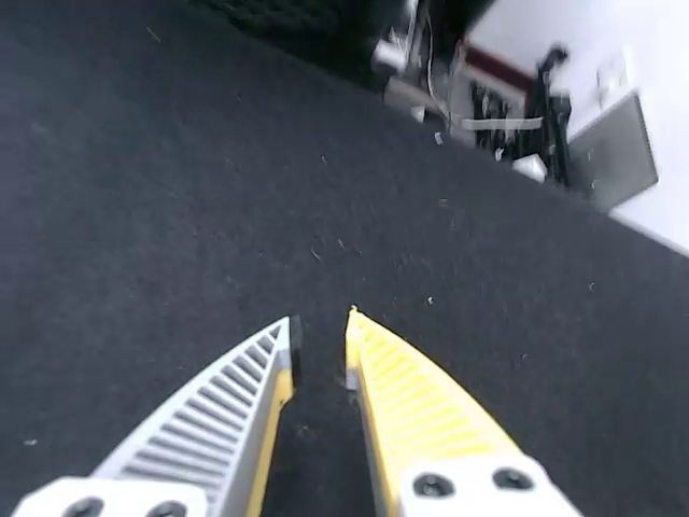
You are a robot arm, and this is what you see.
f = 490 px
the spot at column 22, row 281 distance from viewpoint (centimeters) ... 13.8
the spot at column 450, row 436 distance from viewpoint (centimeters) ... 8.7
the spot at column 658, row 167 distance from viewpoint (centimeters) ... 93.4
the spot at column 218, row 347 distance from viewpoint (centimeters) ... 14.8
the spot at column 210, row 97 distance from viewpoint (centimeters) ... 18.8
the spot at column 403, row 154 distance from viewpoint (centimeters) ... 21.0
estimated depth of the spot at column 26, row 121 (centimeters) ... 15.8
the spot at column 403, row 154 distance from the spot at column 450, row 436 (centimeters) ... 14.3
